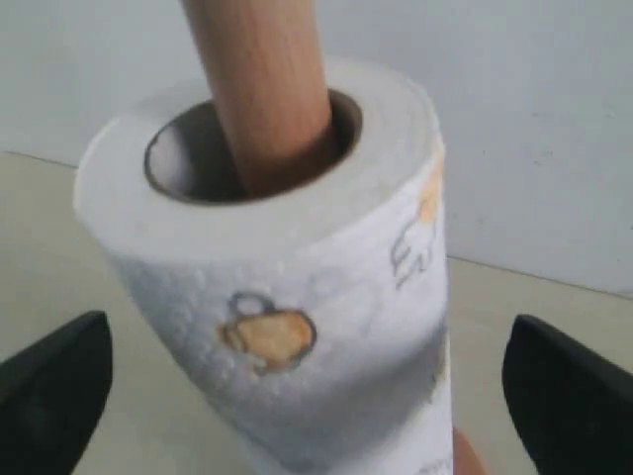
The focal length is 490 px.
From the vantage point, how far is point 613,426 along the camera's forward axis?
0.083m

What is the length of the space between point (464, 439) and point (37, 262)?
0.461 metres

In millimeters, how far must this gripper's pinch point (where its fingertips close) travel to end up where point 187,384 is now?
286

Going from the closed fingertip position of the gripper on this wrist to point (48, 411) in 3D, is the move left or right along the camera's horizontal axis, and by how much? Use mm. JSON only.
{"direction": "left", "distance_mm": 50}

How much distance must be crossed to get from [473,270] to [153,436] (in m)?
0.277

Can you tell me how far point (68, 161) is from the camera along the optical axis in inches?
26.30

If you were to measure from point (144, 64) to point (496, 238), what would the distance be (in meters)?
0.350

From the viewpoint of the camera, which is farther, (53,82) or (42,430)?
(53,82)

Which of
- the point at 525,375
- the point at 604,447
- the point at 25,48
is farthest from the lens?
the point at 25,48

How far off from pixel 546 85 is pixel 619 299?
0.599ft

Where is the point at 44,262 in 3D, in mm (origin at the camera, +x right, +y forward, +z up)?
(-289, 524, -48)

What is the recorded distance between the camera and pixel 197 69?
1.417 ft

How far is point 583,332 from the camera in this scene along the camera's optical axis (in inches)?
13.72

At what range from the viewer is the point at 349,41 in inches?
12.90

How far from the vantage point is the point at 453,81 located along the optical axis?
31.3 cm

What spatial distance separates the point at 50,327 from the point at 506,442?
387 mm

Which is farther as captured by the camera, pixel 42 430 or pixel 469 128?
pixel 469 128

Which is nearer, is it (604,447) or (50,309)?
(604,447)

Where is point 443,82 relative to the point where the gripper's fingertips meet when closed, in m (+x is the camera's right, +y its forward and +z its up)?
(0.083, 0.196, 0.119)

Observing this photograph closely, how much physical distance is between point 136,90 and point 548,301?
0.422m

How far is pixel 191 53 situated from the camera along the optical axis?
0.423 m

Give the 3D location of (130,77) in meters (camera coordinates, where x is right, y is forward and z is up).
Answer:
(-0.182, 0.484, 0.138)

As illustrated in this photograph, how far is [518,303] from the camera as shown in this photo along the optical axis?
14.86 inches

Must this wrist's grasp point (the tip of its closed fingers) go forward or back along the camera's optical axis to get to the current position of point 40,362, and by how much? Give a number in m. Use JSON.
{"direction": "back", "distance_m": 0.030}

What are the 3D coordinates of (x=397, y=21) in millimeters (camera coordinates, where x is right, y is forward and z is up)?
(51, 304, 122)

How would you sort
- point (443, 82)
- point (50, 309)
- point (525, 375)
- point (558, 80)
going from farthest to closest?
point (50, 309), point (443, 82), point (558, 80), point (525, 375)

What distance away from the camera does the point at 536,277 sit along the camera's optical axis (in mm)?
394
